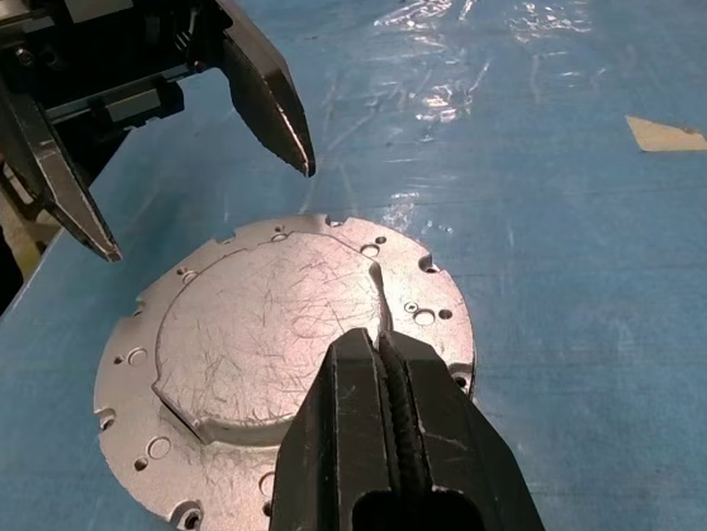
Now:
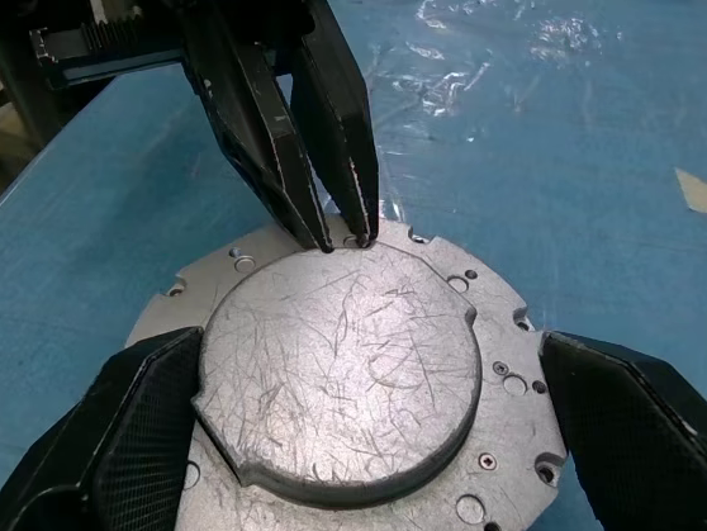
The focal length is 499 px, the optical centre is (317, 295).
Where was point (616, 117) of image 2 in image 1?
[563, 82]
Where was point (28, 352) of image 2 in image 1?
[58, 396]
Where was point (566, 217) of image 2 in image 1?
[519, 185]
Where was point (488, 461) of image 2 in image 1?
hidden
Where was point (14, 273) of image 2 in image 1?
[43, 335]
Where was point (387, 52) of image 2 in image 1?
[342, 77]
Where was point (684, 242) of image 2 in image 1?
[638, 183]
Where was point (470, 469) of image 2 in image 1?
hidden
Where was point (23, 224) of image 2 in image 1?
[47, 294]
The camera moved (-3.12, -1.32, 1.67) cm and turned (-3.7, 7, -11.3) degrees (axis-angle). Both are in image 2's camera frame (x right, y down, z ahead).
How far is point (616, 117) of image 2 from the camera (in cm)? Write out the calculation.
Match in image 1: (563, 82)
Lens distortion: small
Corrected for the turn = (563, 82) rotated by (3.7, -7, 11.3) degrees = (535, 102)
Disparity in x = 535 - 616 = -81 px
Pixels from centre = 535 - 317 = 218 px
Depth = (focal length * move right - pixels from centre * move ahead) / disparity = (499 * (-3.12) - 218 * 1.67) / (-81) = (-1556.88 - 364.06) / (-81) = -1920.94 / (-81) = 23.7 cm
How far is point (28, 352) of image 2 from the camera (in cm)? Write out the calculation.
Match in image 1: (58, 396)
Lens distortion: small
Corrected for the turn = (58, 396) rotated by (3.7, -7, 11.3) degrees = (-35, 307)
Disparity in x = -35 - 28 = -63 px
Pixels from centre = -35 - 317 = -352 px
Depth = (focal length * move right - pixels from centre * move ahead) / disparity = (499 * (-3.12) - (-352) * 1.67) / (-63) = (-1556.88 - (-587.84)) / (-63) = -969.04 / (-63) = 15.4 cm
